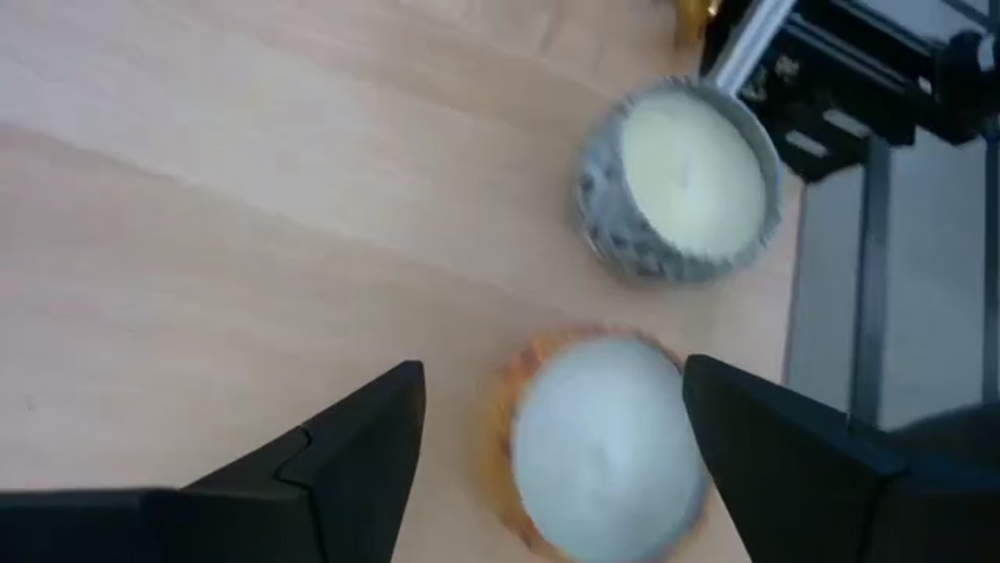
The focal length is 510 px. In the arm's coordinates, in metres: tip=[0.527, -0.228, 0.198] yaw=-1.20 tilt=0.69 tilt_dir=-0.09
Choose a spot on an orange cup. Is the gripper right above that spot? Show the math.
Orange cup: at (602, 446)
Where the gripper would land: (496, 385)
Offset right in the picture ≈ 0.023 m
Offset up in the picture ≈ -0.015 m
Picture right, in the arm's axes = (cos(yaw), sin(yaw)) = (cos(-1.20), sin(-1.20)) = (0.362, -0.932)
Picture up, in the arm's axes = (-sin(yaw), cos(yaw)) = (0.932, 0.362)
Move = offset right × picture right + offset up × picture up = 0.023 × (0.362, -0.932) + (-0.015) × (0.932, 0.362) = (-0.006, -0.027) m
New position = tip + move = (0.527, -0.228) + (-0.006, -0.027) = (0.521, -0.255) m
Distance to move = √((-0.006)² + (-0.027)²) = 0.028 m
Lined up (within 0.02 m)? 0.028 ≥ 0.02, so no
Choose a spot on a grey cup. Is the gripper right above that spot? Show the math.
Grey cup: at (680, 180)
Where the gripper would land: (496, 385)
Offset right in the picture ≈ 0.051 m
Offset up in the picture ≈ 0.060 m
Picture right, in the arm's axes = (cos(yaw), sin(yaw)) = (cos(-1.20), sin(-1.20)) = (0.362, -0.932)
Picture up, in the arm's axes = (-sin(yaw), cos(yaw)) = (0.932, 0.362)
Move = offset right × picture right + offset up × picture up = 0.051 × (0.362, -0.932) + 0.060 × (0.932, 0.362) = (0.074, -0.026) m
New position = tip + move = (0.527, -0.228) + (0.074, -0.026) = (0.601, -0.254) m
Distance to move = √(0.074² + (-0.026)²) = 0.078 m
Lined up (within 0.02 m)? 0.078 ≥ 0.02, so no
